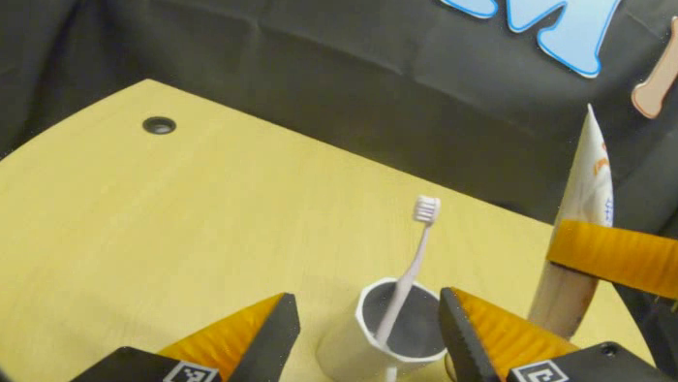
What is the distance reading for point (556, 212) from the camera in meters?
0.636

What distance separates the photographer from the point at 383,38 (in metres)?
0.509

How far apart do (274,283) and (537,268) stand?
486mm

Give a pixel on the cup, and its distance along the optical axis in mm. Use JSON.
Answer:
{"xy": [374, 352], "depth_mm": 190}

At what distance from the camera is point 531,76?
1.661 feet

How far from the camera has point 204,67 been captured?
57.9 centimetres

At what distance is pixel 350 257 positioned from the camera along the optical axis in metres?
0.388

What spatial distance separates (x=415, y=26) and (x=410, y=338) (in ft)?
1.832

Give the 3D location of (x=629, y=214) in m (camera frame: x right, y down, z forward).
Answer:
(0.695, 0.087, 0.502)

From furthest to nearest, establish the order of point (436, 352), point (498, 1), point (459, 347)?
1. point (498, 1)
2. point (436, 352)
3. point (459, 347)

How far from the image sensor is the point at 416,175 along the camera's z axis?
2.194ft

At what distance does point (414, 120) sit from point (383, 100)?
0.079 m

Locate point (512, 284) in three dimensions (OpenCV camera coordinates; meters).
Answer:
(0.281, 0.182, 0.434)

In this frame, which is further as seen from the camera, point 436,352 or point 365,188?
point 365,188

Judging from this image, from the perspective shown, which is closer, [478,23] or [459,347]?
[459,347]

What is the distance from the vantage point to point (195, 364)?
0.247 feet

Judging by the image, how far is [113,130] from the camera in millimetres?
402

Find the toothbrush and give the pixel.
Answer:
[410, 271]

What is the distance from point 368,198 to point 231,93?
38.8 cm
